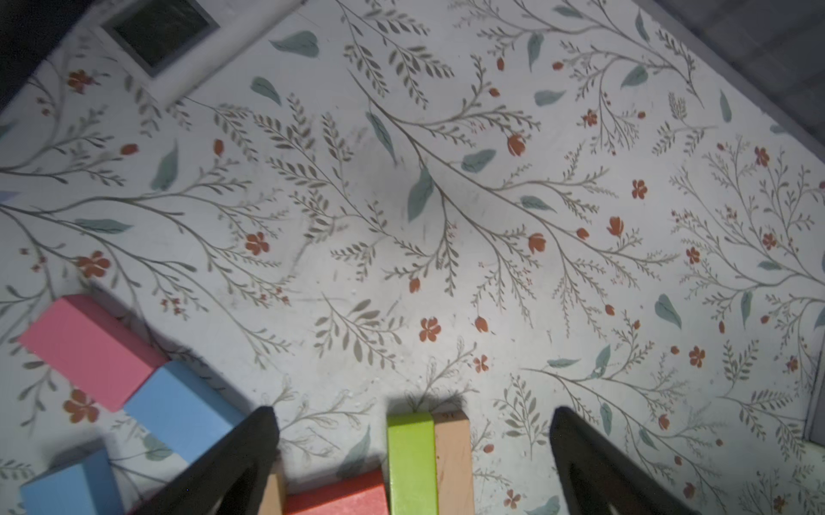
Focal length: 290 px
1. Cropping slivers off the image's upper edge, which object is lost sooner, the red block at column 356, row 496 or the pink block at column 78, row 338?
The pink block.
2. Which way would a fan aimed from the red block at column 356, row 496 at the pink block at column 78, row 338 push the air, right or left as seen by the camera?
Left.
3. Turn the image a quarter turn counterclockwise. Which of the red block at column 356, row 496 or the pink block at column 78, row 338 would then be further left?
The pink block.
4. If you stood in front of the camera looking at it, would the pink block at column 78, row 338 be on your left?
No.
5. Suppose an object were set at the exact midpoint of the blue block at column 176, row 404 and the red block at column 356, row 496. Would it show up right of the blue block at column 176, row 404 in the image?
Yes.
6. If a reach ended at the green block at column 410, row 431 instead of the blue block at column 176, row 404, which way must the arm go to fix it, left or right?
Left.
